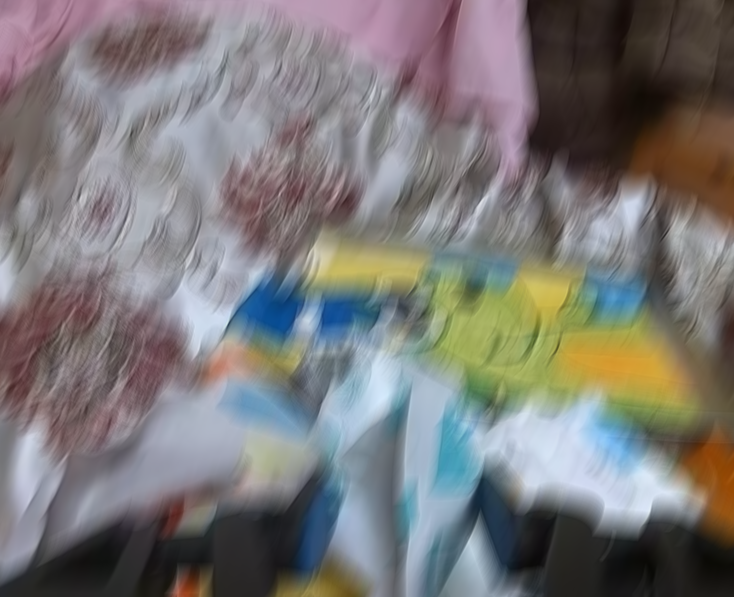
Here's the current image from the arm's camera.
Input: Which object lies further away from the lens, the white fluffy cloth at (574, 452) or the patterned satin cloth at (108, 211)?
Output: The patterned satin cloth.
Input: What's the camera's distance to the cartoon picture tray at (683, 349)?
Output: ~41.8 cm.
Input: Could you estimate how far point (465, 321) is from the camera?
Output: ~45.7 cm.
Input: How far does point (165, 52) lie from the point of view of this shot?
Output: ~58.4 cm.
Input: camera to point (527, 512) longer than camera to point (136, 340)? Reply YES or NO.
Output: NO.
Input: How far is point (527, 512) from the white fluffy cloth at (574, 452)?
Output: ~11.1 cm.
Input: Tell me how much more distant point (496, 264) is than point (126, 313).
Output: ~18.0 cm.
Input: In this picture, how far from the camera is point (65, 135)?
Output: ~47.1 cm.
